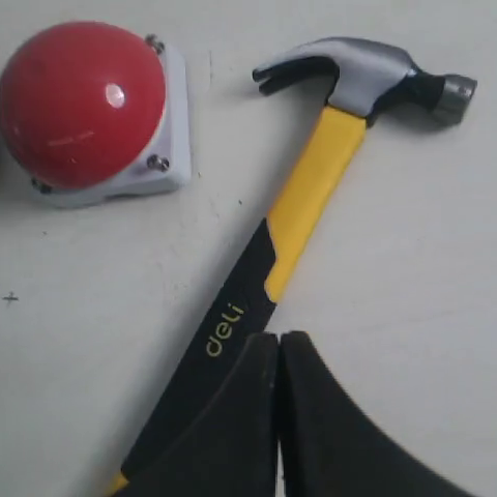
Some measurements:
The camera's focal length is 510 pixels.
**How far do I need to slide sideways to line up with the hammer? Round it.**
5 centimeters right

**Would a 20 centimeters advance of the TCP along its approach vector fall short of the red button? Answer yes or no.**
no

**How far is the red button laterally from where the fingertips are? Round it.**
9 centimeters left

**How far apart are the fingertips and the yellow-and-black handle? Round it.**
13 centimeters

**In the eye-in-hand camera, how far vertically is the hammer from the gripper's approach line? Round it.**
6 centimeters up

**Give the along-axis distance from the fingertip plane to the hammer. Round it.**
16 centimeters

